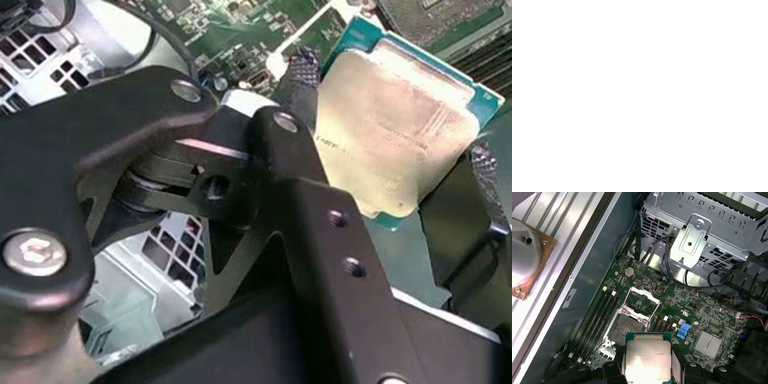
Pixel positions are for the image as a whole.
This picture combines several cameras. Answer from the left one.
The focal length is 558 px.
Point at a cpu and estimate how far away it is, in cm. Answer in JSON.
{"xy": [397, 135], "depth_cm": 14.3}
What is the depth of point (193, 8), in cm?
31.0
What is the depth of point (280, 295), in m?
0.079
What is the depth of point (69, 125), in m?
0.083
